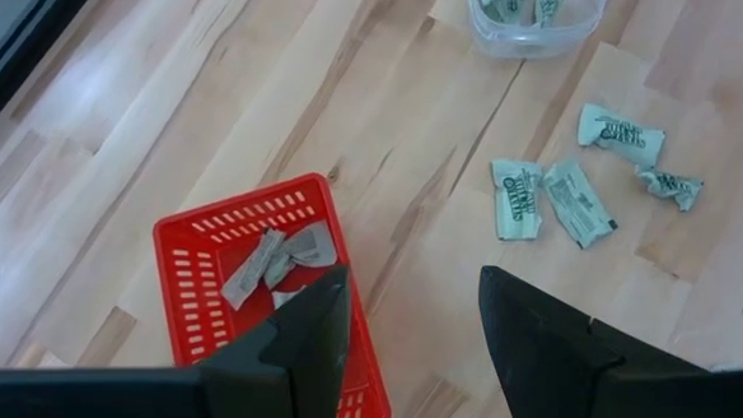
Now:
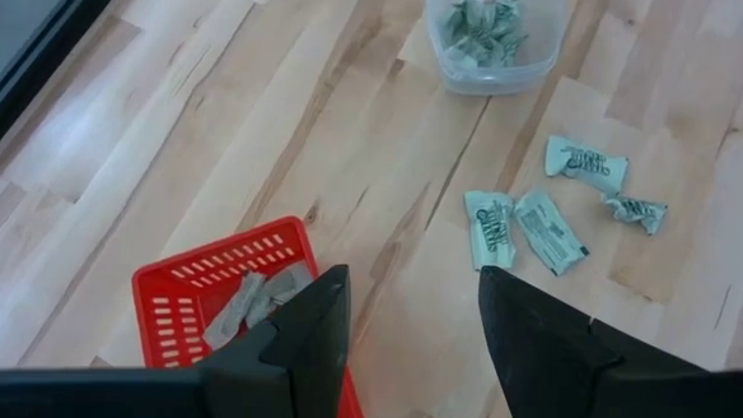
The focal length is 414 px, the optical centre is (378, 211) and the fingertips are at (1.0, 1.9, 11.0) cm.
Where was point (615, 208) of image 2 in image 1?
[648, 182]
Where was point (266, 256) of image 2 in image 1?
[287, 214]
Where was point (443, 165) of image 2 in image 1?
[470, 129]
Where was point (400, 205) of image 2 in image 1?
[424, 169]
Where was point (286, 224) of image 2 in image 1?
[309, 182]
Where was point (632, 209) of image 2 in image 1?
[667, 184]
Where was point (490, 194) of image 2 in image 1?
[518, 162]
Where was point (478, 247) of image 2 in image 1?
[503, 215]
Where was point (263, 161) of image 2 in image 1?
[287, 117]
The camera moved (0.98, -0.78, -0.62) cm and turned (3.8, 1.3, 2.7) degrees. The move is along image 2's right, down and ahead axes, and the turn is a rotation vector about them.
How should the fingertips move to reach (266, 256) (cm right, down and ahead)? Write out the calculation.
Match in image 1: (287, 214)
Lens distortion: small
Without the rotation = (287, 214) rotated by (-3.8, -1.3, -2.7) degrees = (278, 246)
Parallax in x = 278 - 266 = 12 px
Pixels from centre = 278 - 378 = -100 px
Depth = (focal length * move right - pixels from centre * move ahead) / parallax = (414 * 0.98 - (-100) * (-0.62)) / 12 = (405.72 - 62) / 12 = 343.72 / 12 = 28.6 cm
Right of the camera = (x - centre x) * depth / focal length = (266 - 378) * 28.6 / 414 = -7.7 cm
Down from the camera = (y - centre y) * depth / focal length = (256 - 211) * 28.6 / 414 = 3.1 cm
From the fingertips = (right, down, depth) - fingertips = (-7.7, 3.1, 28.6) - (1.0, 1.9, 11.0) = (-8.7, 1.2, 17.6) cm
Between the fingers? no
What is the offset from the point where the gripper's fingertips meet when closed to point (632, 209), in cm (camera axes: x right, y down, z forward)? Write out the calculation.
Match in image 1: (667, 184)
Lens distortion: small
Without the rotation = (667, 184) rotated by (-3.8, -1.3, -2.7) degrees = (651, 199)
Parallax in x = 651 - 632 = 19 px
Pixels from centre = 651 - 378 = 273 px
Depth = (focal length * move right - pixels from centre * move ahead) / parallax = (414 * 0.98 - 273 * (-0.62)) / 19 = (405.72 - (-169.26)) / 19 = 574.98 / 19 = 30.3 cm
Right of the camera: about 18.8 cm
Down from the camera: about -0.2 cm
From the fingertips = (right, down, depth) - fingertips = (18.8, -0.2, 30.3) - (1.0, 1.9, 11.0) = (17.8, -2.1, 19.3) cm
Between the fingers? no
